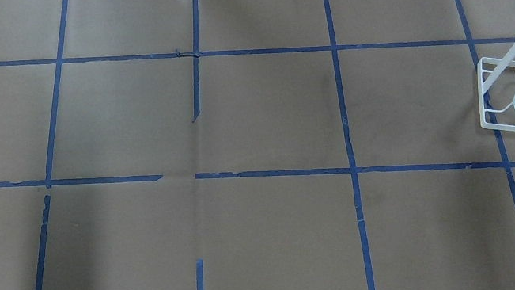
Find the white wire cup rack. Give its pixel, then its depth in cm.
(496, 77), 88.4 cm
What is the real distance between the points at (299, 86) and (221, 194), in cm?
24.0
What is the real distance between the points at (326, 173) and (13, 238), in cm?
50.0
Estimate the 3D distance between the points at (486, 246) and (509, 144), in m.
0.18
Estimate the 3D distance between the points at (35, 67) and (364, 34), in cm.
59.0
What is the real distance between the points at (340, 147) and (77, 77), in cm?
46.9
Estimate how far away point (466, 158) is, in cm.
87.0
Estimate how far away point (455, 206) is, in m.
0.84
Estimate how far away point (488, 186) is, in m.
0.85
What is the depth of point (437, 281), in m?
0.80
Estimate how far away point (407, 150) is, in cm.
88.3
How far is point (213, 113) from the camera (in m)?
0.93
